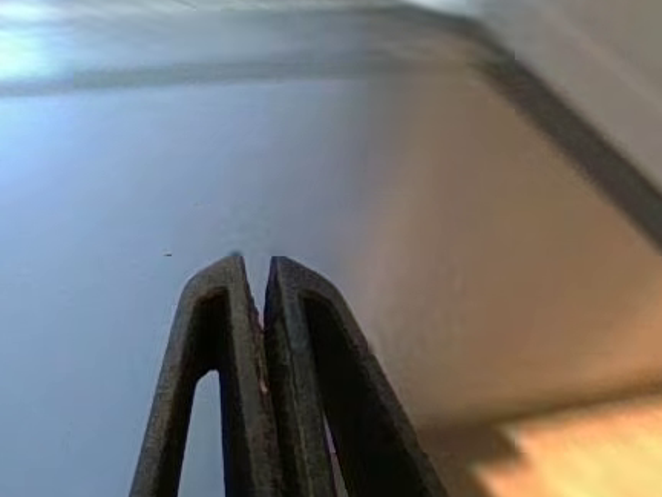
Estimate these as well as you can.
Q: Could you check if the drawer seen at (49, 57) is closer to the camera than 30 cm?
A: no
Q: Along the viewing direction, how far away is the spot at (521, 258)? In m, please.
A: 1.264 m
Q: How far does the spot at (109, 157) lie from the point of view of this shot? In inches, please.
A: 31.2 in
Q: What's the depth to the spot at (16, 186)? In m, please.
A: 0.767 m
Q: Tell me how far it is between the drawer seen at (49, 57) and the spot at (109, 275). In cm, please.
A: 23.3 cm
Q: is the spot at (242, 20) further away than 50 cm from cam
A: yes
